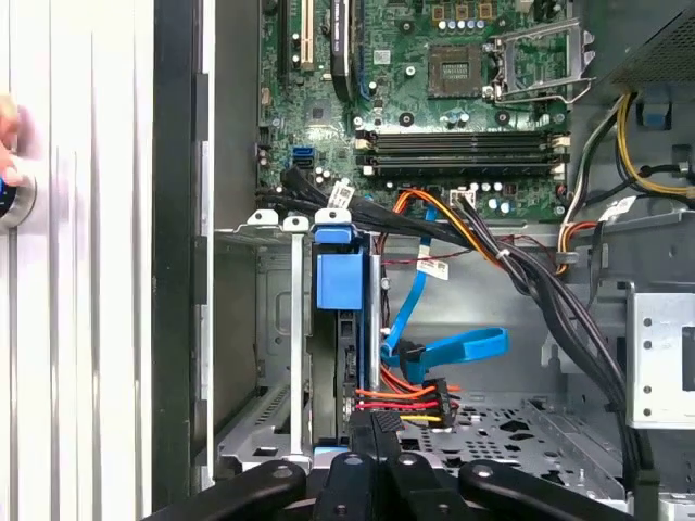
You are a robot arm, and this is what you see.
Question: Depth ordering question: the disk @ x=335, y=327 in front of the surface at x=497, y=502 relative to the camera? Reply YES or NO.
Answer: NO.

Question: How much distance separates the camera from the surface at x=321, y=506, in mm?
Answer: It's about 93mm away.

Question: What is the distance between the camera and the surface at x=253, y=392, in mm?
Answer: Approximately 341mm.

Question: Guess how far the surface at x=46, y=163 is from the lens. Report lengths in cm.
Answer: 38.7cm.

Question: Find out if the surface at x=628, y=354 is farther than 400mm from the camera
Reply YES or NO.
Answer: NO.

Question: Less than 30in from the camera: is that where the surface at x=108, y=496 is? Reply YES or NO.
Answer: YES.

